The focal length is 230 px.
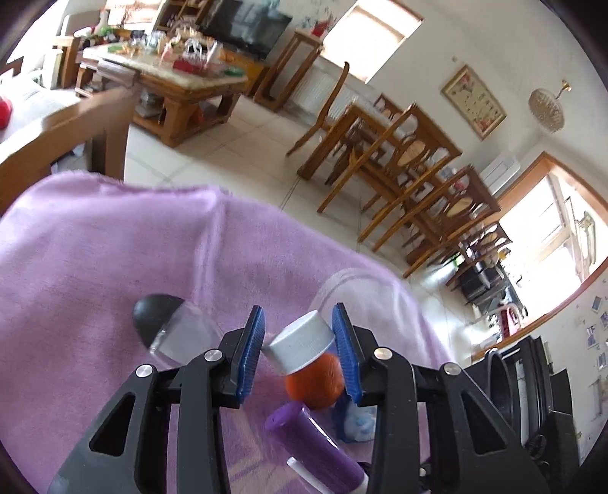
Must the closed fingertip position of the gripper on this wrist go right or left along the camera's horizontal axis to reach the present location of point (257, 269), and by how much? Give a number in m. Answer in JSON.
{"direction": "left", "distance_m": 0.030}

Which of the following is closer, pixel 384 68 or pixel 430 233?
pixel 430 233

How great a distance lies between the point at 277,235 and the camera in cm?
20.0

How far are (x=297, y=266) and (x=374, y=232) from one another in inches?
76.60

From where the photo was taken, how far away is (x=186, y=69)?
101.9 centimetres

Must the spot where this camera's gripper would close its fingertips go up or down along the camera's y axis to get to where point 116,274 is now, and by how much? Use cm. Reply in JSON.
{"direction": "up", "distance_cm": 2.3}

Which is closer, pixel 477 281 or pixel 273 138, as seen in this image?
pixel 273 138

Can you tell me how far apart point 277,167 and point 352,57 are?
87.16 inches

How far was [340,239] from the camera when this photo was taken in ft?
5.438

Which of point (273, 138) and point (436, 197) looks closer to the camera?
point (436, 197)

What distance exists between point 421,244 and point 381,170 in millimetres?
958

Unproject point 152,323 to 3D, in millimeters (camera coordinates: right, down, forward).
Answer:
(-73, 34, 98)

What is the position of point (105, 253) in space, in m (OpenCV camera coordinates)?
(-0.120, -0.001, 0.110)

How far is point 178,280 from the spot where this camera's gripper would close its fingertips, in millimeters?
77

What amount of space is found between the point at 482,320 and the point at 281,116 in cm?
416.6

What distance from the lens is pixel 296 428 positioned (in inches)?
3.67

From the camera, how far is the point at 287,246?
0.656ft

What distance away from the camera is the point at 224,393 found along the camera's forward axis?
0.063 meters

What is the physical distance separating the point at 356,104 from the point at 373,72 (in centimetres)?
182.7

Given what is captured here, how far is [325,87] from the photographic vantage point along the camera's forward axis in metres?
2.511

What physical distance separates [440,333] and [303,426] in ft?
7.431

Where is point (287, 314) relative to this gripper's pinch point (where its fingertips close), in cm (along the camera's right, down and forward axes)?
(-0.8, 0.9, 3.6)

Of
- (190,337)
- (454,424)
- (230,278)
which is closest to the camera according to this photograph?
(454,424)

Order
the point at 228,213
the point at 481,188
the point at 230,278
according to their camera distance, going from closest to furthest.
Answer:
the point at 230,278 → the point at 228,213 → the point at 481,188

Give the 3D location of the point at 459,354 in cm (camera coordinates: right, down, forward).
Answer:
(165.6, 102.5, 183.0)

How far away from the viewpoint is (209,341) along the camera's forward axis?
110 millimetres

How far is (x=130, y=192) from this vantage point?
0.149 m
